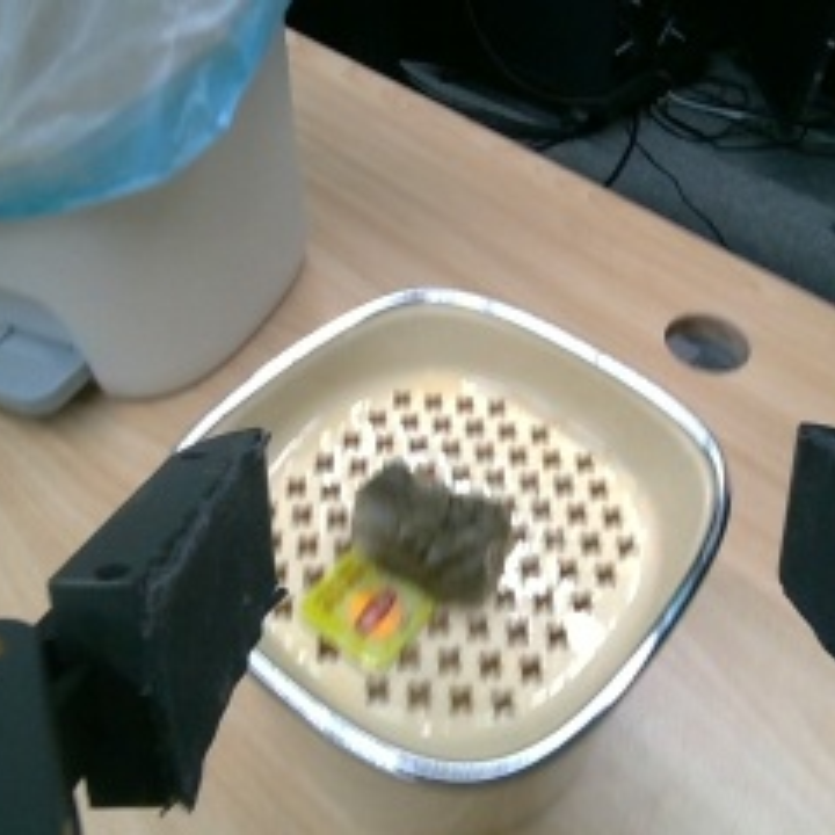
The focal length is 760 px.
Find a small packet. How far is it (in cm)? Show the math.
Position in the image: (367, 610)
Opposite edges: (328, 576), (408, 643)
Size in the image = sqrt((408 - 328)**2 + (643 - 576)**2) = 104 px
Physical size ~ 3.0 cm
Distance from the camera = focal length * physical size / size in the image = 760 * 3.0 / 104 = 21.9 cm
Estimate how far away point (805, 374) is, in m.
0.425
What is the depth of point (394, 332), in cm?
25.9
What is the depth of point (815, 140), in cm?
177.6
